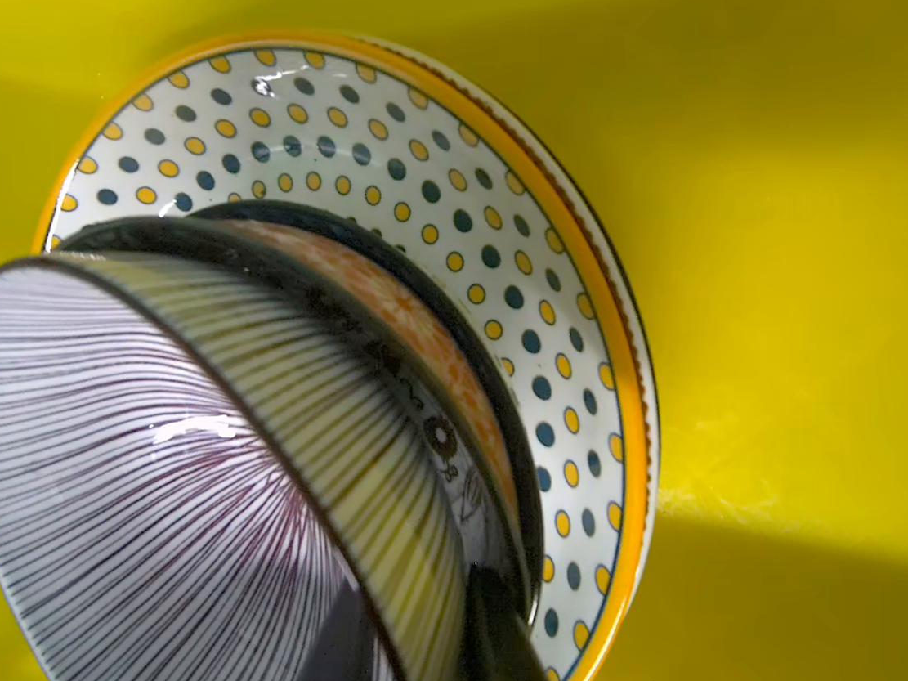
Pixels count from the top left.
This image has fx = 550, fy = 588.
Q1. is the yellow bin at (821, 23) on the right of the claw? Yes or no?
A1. yes

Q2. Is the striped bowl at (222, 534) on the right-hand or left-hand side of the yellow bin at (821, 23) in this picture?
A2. left

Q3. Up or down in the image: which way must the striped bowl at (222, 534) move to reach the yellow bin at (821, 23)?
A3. up

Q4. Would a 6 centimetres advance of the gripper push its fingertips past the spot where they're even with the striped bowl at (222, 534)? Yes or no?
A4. yes

